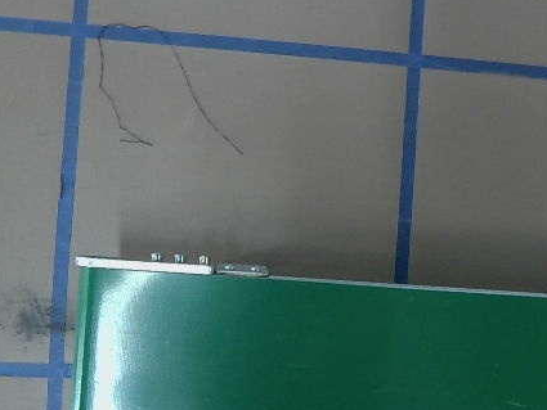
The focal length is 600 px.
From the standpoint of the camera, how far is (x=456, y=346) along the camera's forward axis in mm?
363

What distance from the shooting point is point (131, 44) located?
0.433m

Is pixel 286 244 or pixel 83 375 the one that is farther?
pixel 286 244

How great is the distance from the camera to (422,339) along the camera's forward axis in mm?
362

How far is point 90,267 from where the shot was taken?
0.356 metres

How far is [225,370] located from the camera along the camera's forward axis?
35.7 cm

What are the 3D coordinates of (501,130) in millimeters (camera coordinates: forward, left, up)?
(442, -169, 55)

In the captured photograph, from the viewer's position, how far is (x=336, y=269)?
0.430m

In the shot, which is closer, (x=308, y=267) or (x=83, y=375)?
(x=83, y=375)

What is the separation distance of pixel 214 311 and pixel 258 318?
27mm

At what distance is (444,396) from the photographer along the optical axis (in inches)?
14.18

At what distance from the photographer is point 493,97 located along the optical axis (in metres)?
0.443

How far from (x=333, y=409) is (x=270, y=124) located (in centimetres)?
20.3

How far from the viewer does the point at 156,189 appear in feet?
1.403

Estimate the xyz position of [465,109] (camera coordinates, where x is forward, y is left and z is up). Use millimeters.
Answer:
(441, -142, 70)

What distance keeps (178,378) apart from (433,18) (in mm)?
312

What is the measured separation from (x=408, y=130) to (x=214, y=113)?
142 mm

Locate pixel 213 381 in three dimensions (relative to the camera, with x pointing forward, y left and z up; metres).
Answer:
(0.356, 0.037, -0.107)

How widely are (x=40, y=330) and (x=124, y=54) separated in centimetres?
20.4

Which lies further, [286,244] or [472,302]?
[286,244]

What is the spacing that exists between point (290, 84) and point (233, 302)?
0.170 meters
